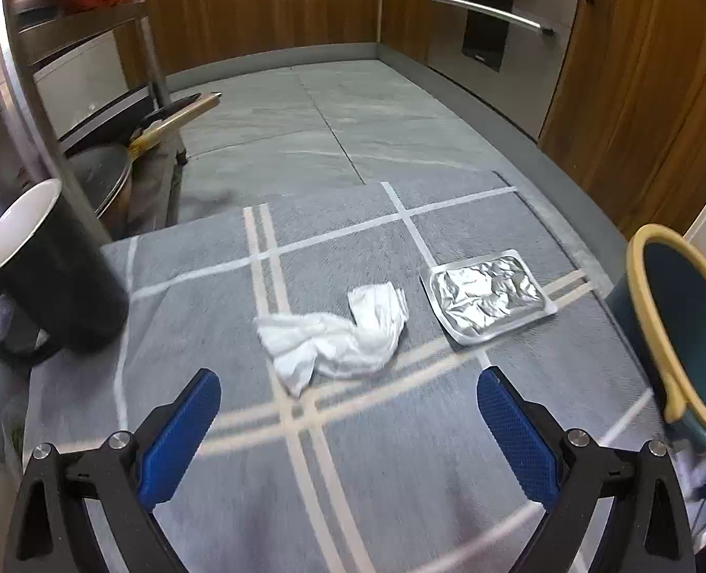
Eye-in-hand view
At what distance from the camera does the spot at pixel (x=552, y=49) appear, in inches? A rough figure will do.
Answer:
18 in
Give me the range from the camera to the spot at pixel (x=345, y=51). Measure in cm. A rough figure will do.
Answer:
123 cm
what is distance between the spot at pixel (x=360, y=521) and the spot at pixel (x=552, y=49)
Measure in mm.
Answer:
851 mm
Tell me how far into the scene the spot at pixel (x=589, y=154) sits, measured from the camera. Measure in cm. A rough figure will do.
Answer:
50 cm
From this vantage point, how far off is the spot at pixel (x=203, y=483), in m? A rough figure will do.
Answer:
0.14 m
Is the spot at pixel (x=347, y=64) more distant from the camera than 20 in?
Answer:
yes
